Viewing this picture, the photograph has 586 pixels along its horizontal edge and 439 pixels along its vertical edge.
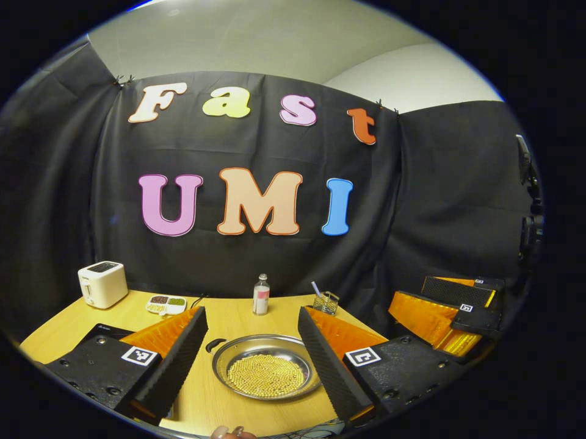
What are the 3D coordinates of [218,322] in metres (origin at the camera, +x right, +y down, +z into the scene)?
(-0.237, 0.402, 0.541)

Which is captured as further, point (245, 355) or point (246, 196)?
point (246, 196)

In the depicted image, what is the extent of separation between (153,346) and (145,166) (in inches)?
35.11

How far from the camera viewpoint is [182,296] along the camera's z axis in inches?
28.74

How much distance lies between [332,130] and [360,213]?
1.519 ft

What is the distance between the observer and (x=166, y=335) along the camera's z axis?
80 millimetres

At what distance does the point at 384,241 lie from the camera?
948mm

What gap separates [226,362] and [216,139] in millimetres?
882

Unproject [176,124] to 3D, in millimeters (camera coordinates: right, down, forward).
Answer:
(-496, -503, 667)

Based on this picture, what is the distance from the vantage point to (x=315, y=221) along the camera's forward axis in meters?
0.845

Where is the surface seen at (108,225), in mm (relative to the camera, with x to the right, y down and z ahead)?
(-852, 25, 609)

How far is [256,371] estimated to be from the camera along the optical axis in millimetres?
317

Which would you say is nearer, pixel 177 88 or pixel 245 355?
pixel 245 355

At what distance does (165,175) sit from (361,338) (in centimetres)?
87.7

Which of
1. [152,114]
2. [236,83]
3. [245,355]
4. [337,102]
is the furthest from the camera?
[337,102]

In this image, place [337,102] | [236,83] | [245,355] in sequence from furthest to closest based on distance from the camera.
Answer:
[337,102] → [236,83] → [245,355]

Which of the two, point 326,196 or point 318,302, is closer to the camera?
point 318,302

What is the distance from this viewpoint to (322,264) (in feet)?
2.925

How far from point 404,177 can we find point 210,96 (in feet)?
3.491

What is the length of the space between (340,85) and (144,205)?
4.606 feet

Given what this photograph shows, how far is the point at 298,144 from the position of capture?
31.60 inches

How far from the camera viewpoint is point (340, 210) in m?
0.870

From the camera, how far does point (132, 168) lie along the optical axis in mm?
636
